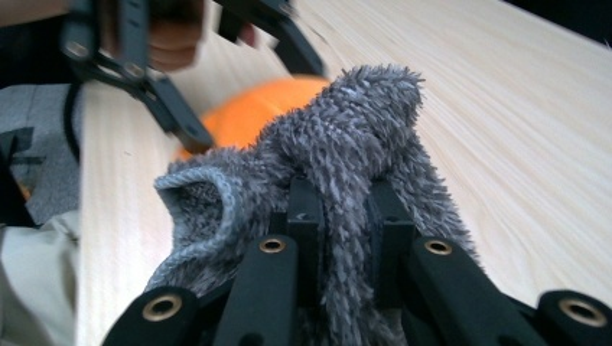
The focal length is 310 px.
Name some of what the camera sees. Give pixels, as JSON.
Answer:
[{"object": "orange ball", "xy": [261, 108]}]

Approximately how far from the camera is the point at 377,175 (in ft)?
0.297

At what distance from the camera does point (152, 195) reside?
216 millimetres

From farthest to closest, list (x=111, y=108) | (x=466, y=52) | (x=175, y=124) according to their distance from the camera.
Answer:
1. (x=466, y=52)
2. (x=111, y=108)
3. (x=175, y=124)

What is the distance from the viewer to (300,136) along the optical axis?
0.088 meters

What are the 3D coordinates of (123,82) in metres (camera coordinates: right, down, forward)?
(-0.082, -0.040, 0.140)

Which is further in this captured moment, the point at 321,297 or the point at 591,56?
the point at 591,56

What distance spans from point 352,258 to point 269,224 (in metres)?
0.025

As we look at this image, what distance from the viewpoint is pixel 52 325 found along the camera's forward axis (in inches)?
9.91

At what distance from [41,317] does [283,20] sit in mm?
295

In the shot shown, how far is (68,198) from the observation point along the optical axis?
1.058 meters

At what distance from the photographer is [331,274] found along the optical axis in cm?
7.6

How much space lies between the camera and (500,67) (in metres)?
0.356

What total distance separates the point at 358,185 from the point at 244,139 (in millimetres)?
64

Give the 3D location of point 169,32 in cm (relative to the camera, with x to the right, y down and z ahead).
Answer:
(-8.4, -8.6, 19.2)

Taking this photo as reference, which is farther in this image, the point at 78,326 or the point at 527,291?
the point at 527,291

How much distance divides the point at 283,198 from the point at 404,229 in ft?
0.119

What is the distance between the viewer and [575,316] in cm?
5.2
